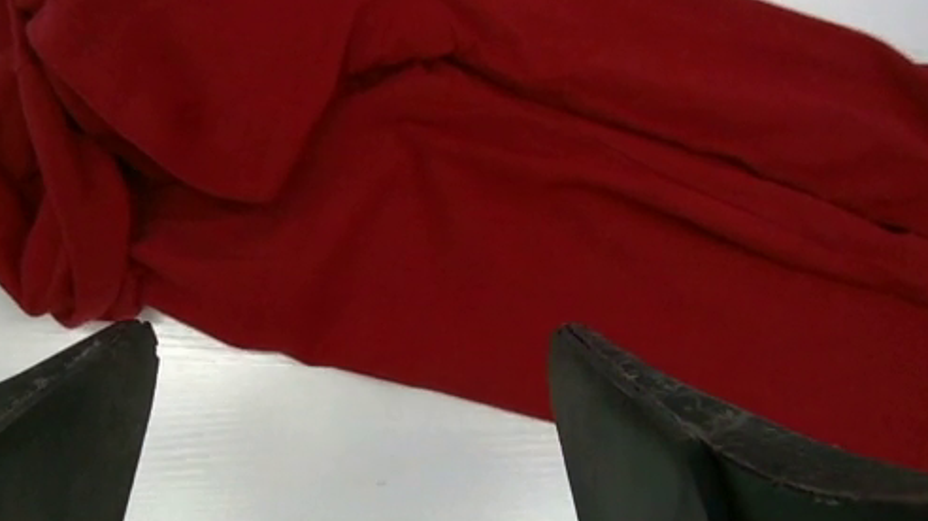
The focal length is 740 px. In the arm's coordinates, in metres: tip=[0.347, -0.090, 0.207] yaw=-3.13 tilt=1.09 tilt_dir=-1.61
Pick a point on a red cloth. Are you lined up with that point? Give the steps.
Red cloth: pixel (319, 112)
Going straight down, the gripper lands at: (330, 375)
Error right in the picture: about -0.006 m
Error up in the picture: about 0.111 m
Picture right, in the arm's axes = (cos(yaw), sin(yaw)) = (cos(-3.13), sin(-3.13)) = (-1.000, -0.012)
Picture up, in the arm's axes = (-sin(yaw), cos(yaw)) = (0.012, -1.000)
Move = error right * picture right + error up * picture up = -0.006 * (-1.000, -0.012) + 0.111 * (0.012, -1.000) = (0.007, -0.111) m
Target = tip + move = (0.347, -0.090) + (0.007, -0.111) = (0.354, -0.201) m
Length of the move = sqrt(0.007^2 + (-0.111)^2) = 0.111 m
Lined up (within 0.02 m)? 0.111 >= 0.02, so no
